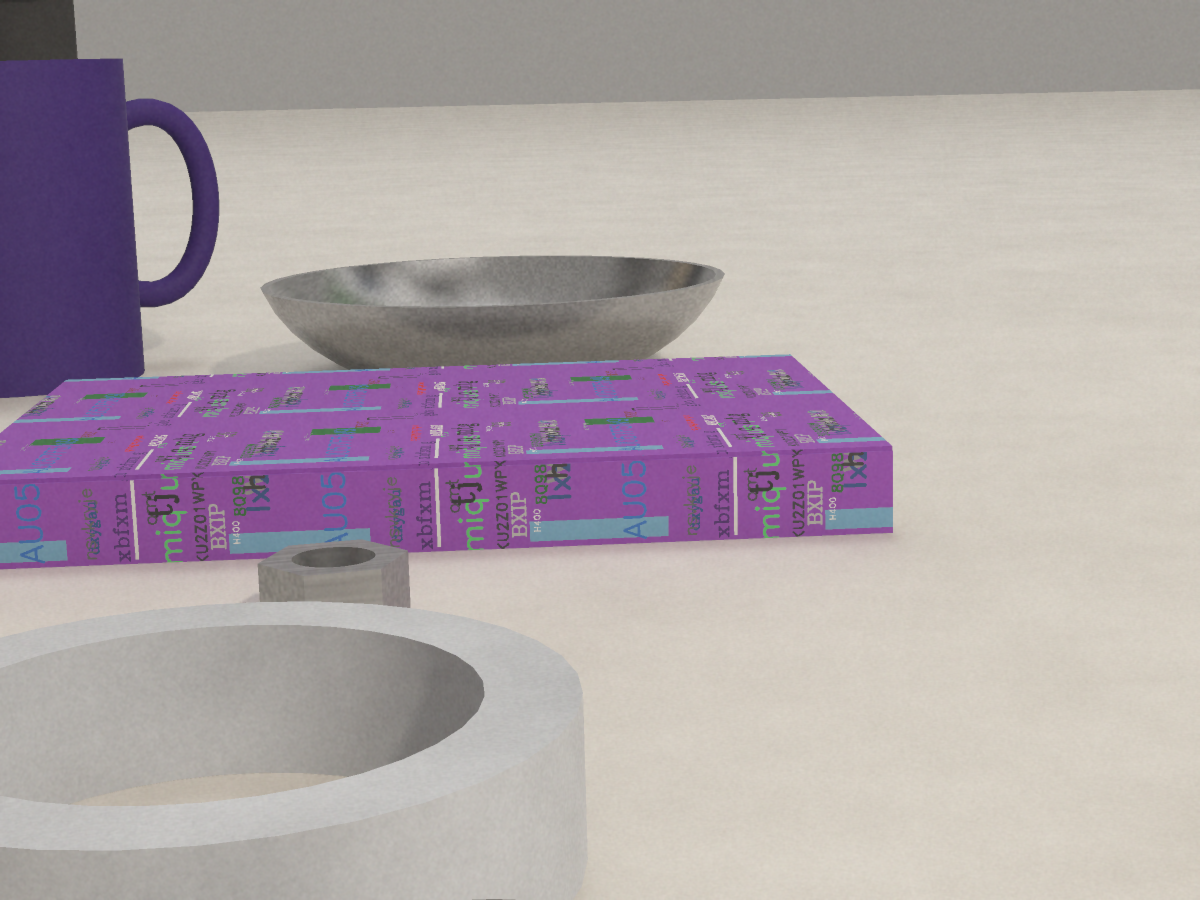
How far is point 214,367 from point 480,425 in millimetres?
269

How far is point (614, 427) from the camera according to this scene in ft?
1.594

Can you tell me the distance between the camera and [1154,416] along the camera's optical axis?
591mm

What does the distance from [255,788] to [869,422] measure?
1.059 ft

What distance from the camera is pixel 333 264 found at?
1.104 meters

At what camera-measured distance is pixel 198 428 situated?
0.499 meters

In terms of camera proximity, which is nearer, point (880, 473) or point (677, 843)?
point (677, 843)

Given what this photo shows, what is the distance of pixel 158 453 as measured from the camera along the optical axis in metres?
0.468

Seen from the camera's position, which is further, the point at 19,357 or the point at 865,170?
the point at 865,170

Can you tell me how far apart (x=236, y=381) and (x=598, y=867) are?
1.069 ft

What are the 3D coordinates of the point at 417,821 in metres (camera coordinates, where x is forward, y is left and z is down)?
(0.232, 0.021, 0.043)

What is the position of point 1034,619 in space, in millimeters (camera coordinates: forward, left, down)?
(385, -84, 33)

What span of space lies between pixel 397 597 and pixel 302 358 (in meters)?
0.375

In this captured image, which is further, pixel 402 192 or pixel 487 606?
pixel 402 192

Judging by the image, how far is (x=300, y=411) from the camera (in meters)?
0.520

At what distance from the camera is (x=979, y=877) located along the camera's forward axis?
0.873 feet

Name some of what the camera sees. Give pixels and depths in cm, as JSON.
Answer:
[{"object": "bowl", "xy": [493, 325], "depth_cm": 61.5}]

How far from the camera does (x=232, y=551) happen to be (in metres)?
0.448
